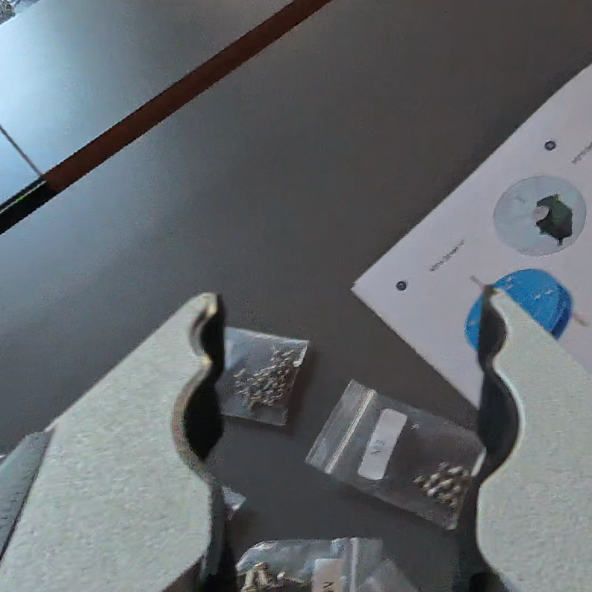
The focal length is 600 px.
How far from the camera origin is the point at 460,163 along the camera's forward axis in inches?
12.16

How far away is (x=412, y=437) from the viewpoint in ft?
0.789

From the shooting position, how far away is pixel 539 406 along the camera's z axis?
0.091 m

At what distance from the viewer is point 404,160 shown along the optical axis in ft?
1.046

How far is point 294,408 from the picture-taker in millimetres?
262

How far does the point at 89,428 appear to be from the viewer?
9.4 cm

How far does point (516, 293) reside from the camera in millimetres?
259
